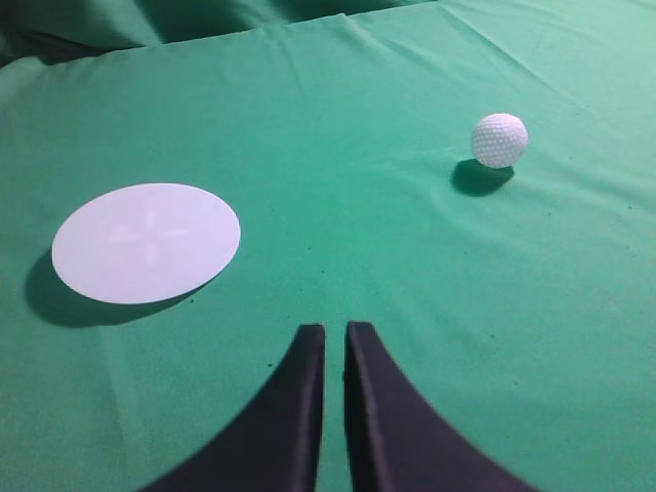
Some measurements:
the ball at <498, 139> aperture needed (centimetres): 3.8
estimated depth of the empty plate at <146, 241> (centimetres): 34.1
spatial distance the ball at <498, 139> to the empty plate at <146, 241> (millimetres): 253
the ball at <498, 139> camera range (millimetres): 356
